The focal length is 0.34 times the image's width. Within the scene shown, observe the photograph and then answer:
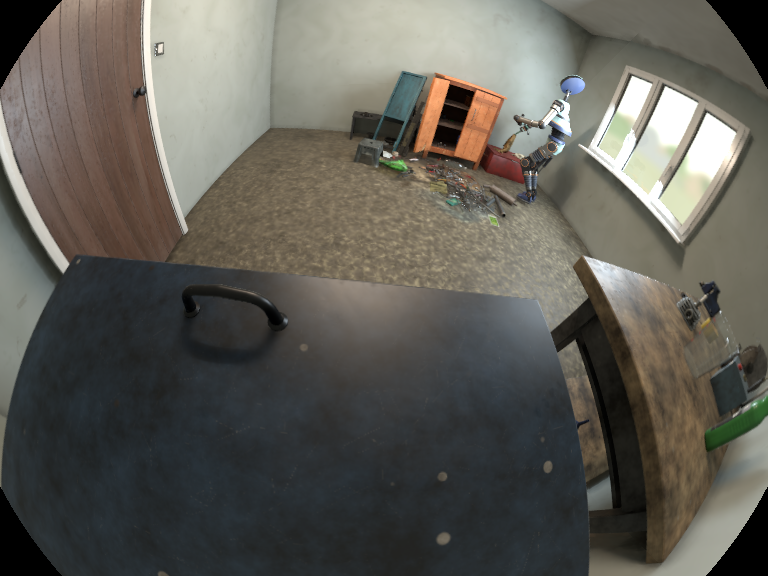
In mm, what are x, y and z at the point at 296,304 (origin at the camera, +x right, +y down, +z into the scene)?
(-88, 17, 251)

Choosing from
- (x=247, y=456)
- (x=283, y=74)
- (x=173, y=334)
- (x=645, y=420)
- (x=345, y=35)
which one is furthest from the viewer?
(x=283, y=74)

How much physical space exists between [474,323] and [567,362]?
1.545 metres

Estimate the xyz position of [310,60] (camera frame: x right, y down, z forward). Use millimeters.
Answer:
(-868, -2686, 2159)

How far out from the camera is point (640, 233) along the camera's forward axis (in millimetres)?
1591

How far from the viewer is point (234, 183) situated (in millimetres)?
1850

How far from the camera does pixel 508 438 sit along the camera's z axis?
7.79 inches

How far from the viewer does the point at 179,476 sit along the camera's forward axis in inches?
4.86

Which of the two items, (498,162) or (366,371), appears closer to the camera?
(366,371)

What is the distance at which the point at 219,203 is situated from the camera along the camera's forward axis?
1.656m

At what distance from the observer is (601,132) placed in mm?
1823

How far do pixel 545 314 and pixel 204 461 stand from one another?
6.142 feet

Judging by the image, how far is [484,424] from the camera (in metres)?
0.205

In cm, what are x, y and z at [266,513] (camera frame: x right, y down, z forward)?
(-8.8, 16.8, 12.8)

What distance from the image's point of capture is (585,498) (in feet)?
0.500

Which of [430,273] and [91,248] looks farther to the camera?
[430,273]

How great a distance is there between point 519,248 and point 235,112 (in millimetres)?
2893

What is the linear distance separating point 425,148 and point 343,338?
287.5 cm

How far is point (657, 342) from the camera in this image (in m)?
0.316

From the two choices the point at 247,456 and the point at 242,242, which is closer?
the point at 247,456

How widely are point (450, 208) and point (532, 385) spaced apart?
6.794 feet

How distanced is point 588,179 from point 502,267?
201.4 centimetres

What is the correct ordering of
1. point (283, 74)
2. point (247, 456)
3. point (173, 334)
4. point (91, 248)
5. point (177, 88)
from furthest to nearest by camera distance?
point (283, 74) → point (177, 88) → point (91, 248) → point (173, 334) → point (247, 456)
